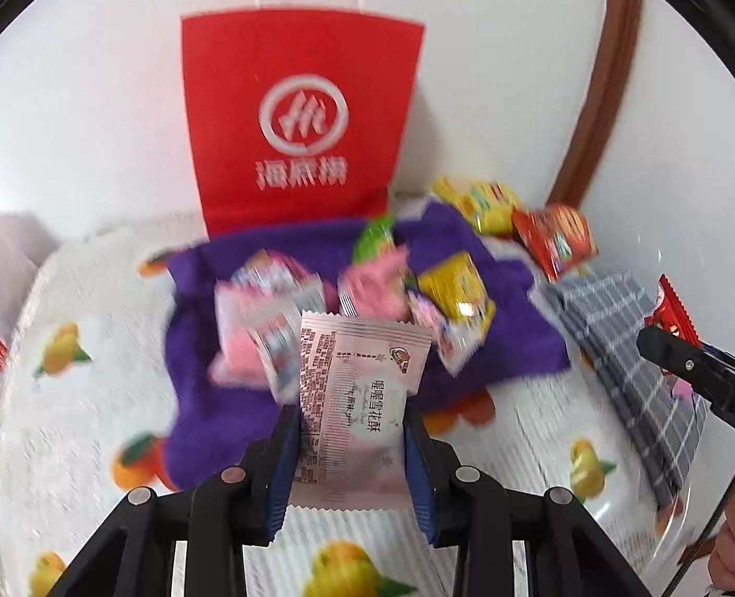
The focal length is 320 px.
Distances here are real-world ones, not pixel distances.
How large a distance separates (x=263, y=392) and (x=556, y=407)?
0.904 feet

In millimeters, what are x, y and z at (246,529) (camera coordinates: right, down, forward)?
(-28, 53, 56)

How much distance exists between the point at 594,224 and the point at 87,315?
2.914 feet

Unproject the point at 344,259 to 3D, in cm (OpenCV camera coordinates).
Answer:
(-2.5, -4.3, 35.0)

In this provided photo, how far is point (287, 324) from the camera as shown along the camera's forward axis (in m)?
0.21

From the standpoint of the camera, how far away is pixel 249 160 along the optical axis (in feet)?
0.94

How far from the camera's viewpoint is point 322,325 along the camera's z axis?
0.12 metres

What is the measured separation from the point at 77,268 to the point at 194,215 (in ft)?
0.61

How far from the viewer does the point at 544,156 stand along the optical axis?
0.55 meters

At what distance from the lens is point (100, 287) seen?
27.6 cm

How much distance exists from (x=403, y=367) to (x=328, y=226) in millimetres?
258

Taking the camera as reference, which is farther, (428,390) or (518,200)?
(518,200)

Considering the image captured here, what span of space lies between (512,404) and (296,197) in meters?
0.31

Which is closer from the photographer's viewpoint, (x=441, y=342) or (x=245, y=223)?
(x=441, y=342)

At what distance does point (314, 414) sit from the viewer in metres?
0.11

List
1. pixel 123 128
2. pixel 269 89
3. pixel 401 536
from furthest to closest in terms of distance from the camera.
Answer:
pixel 123 128 > pixel 269 89 > pixel 401 536

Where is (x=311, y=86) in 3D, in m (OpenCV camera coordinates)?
(-0.047, -0.199, 0.246)

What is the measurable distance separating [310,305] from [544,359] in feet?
0.75

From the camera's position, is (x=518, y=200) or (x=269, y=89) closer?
(x=269, y=89)

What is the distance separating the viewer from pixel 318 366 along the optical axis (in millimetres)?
115

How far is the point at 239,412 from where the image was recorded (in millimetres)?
192

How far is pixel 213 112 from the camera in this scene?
23.2 cm

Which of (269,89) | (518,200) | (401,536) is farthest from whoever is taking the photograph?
(518,200)
